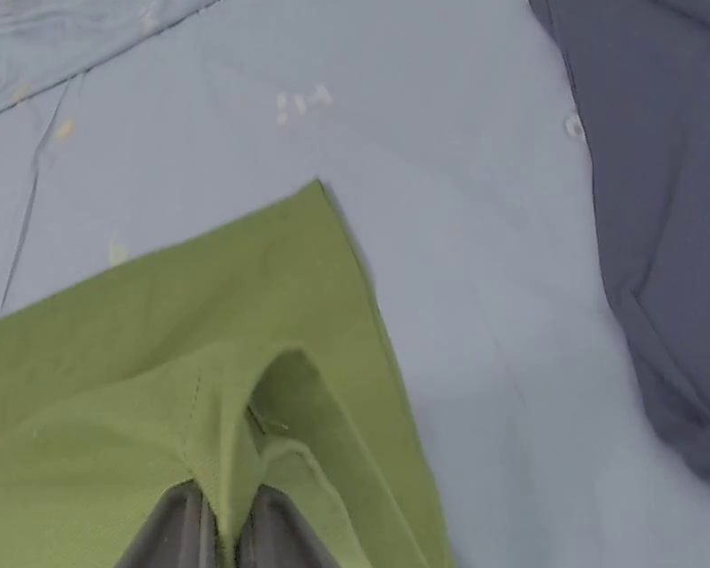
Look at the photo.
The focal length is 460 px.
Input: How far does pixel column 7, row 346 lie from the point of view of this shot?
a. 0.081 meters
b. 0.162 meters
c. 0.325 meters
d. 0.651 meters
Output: c
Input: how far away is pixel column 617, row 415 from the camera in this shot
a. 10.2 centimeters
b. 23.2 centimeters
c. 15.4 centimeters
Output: b
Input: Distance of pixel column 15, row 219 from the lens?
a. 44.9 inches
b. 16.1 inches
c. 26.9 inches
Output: b
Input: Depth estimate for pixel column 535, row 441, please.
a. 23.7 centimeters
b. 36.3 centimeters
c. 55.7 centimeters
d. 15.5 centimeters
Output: a
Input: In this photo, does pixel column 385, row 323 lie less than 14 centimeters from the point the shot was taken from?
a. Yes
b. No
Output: b
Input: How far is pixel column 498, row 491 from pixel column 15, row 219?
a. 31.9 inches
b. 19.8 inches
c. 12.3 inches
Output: b
